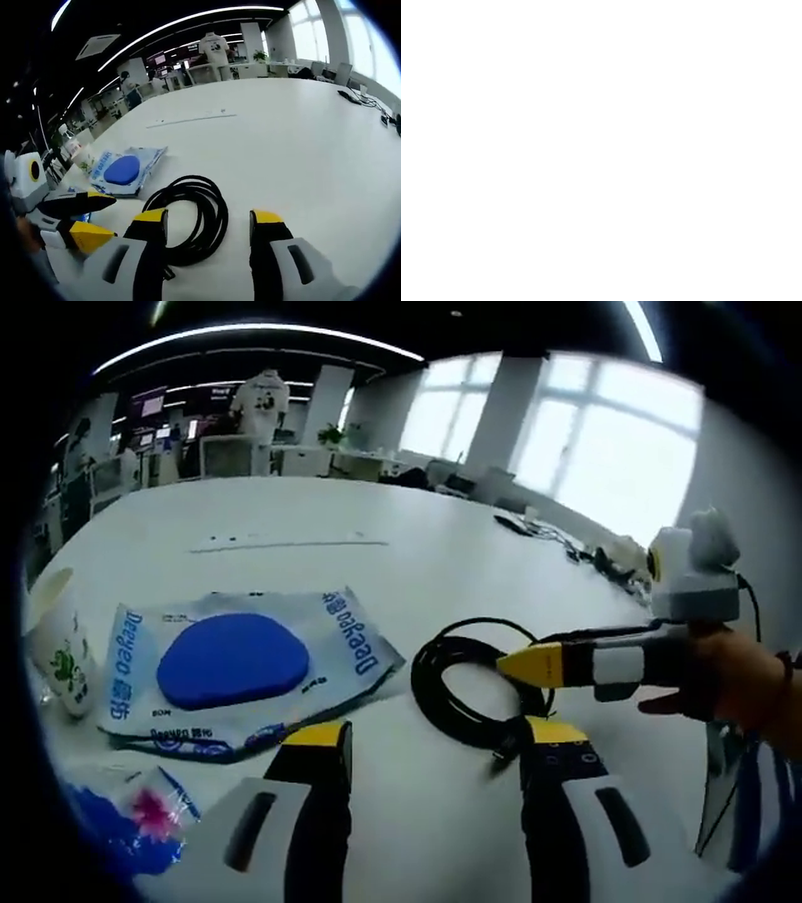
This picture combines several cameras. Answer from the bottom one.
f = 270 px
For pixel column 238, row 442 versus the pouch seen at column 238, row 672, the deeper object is pixel column 238, row 442.
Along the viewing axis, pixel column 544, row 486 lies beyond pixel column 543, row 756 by 206.4 cm.
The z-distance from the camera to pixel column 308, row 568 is 27.5 cm.
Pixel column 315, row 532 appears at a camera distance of 36.4 cm.
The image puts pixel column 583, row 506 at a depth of 188.2 cm.
